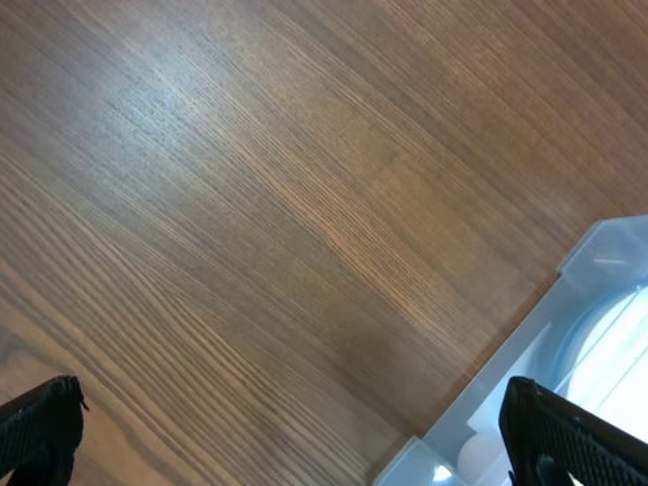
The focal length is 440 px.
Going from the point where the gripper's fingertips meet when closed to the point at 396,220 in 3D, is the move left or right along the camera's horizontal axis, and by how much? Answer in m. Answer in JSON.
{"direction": "right", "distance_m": 0.070}

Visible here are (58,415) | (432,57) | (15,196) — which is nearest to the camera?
(58,415)

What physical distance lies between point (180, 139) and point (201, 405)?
0.227 metres

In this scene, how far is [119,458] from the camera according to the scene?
35.9 centimetres

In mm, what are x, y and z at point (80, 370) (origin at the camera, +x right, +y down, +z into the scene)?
(-204, 107, 351)

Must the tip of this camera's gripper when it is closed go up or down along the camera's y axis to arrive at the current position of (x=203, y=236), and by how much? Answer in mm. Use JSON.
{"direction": "up", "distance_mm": 39}

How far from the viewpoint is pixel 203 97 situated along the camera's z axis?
0.360 meters

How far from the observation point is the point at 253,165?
1.211ft

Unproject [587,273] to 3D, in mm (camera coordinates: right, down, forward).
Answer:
(232, 27, 401)

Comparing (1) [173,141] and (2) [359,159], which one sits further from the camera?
(2) [359,159]

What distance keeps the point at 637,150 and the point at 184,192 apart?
41.9cm

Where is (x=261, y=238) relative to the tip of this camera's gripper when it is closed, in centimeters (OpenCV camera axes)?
(-4.7, -3.8, 27.8)

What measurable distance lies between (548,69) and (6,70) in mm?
466

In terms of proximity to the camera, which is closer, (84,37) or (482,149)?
(84,37)

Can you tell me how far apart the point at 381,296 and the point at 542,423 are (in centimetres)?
31.0

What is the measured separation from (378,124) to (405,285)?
14.3cm

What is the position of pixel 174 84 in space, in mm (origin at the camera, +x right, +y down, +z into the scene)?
(-124, -132, 355)

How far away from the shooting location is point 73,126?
1.126 feet

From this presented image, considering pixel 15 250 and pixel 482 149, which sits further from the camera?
pixel 482 149

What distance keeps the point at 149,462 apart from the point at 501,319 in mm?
337

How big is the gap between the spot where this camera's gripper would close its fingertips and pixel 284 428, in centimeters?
31.6

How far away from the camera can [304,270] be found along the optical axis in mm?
380

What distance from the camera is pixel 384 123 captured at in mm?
387

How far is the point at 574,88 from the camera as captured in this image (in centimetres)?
41.6

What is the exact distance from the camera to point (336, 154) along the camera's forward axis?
0.381 meters

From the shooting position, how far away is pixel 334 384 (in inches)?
15.28

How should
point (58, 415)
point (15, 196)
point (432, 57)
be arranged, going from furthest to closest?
1. point (432, 57)
2. point (15, 196)
3. point (58, 415)
